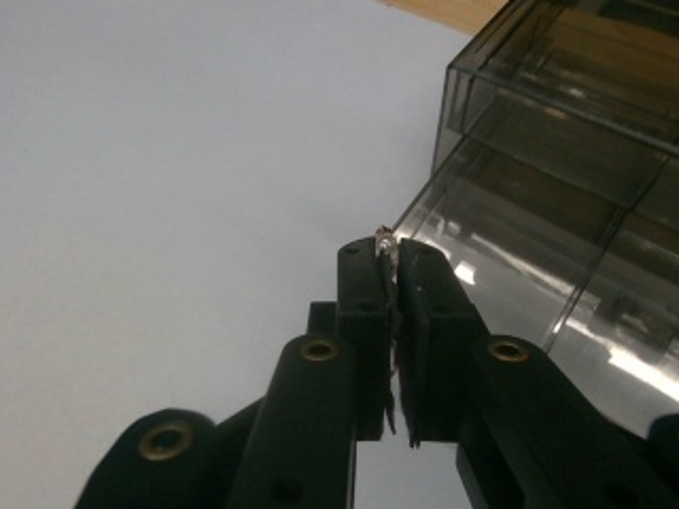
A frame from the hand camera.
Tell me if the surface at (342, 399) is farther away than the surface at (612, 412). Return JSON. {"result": false}
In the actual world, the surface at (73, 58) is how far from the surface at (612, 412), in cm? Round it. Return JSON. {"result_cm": 43}
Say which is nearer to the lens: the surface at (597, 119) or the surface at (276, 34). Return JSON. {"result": "surface at (597, 119)"}
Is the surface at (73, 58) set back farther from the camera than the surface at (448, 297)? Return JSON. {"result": true}
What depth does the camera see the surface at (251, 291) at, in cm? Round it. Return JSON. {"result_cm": 25}
